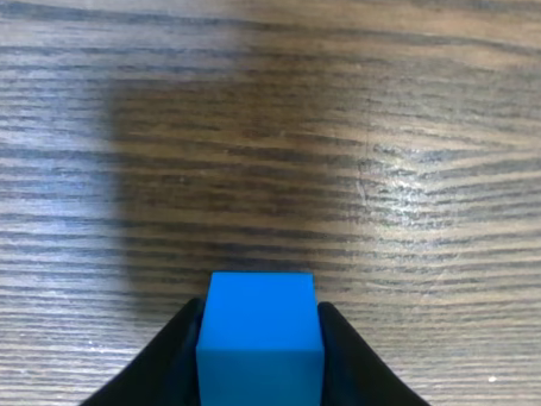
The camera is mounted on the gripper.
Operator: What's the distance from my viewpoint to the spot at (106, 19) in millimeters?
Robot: 77 mm
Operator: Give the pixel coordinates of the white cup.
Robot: No white cup in view
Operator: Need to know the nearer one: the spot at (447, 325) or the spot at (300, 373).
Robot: The spot at (300, 373)
